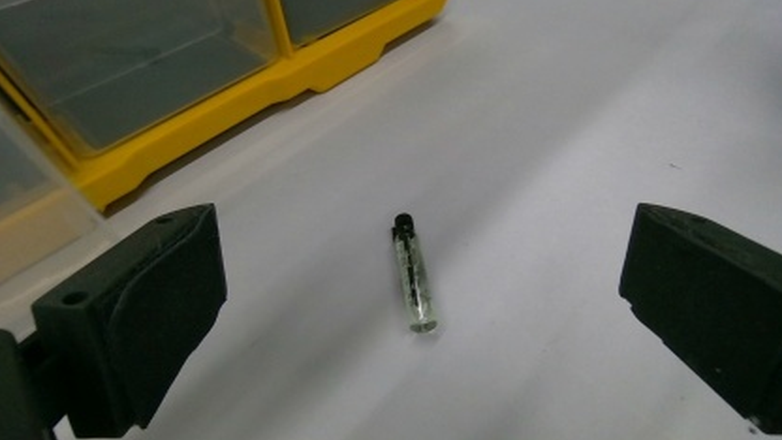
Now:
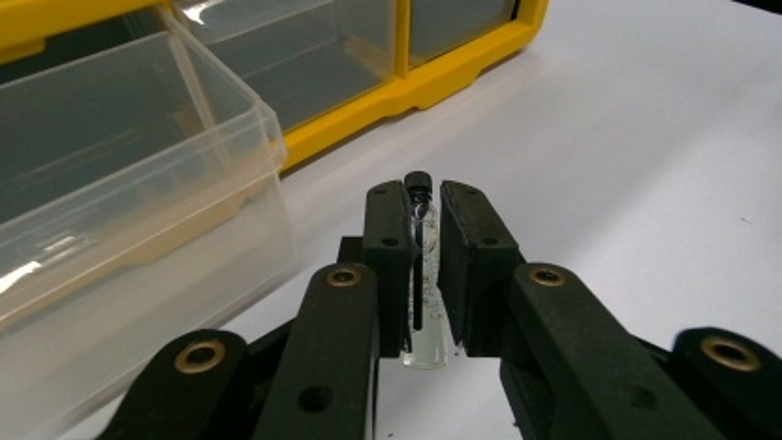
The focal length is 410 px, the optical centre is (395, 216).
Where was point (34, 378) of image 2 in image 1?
out of view
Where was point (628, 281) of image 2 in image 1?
[540, 248]
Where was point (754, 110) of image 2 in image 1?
[684, 52]
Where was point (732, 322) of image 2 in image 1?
hidden
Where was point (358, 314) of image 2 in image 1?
on the gripper
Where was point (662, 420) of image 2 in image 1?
on the gripper
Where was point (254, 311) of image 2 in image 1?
hidden
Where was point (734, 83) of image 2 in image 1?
[662, 29]
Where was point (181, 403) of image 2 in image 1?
on the gripper
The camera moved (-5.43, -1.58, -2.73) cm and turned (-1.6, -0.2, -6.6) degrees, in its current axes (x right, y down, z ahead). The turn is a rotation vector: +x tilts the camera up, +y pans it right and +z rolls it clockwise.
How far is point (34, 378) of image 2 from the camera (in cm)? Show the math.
Match in image 1: out of view, so can't triangulate
Estimated depth ≈ 16.3 cm
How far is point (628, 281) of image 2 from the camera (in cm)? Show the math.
Match in image 1: (540, 248)
Lens distortion: small
Corrected for the turn = (540, 248) rotated by (1.6, 0.2, 6.6) degrees = (537, 253)
Disparity in x = 537 - 628 = -91 px
Pixels from centre = 537 - 395 = 142 px
Depth = (focal length · move right - pixels from centre · move ahead) / disparity = (410 · (-5.43) - 142 · (-2.73)) / (-91) = (-2226.3 - (-387.66)) / (-91) = -1838.64 / (-91) = 20.2 cm
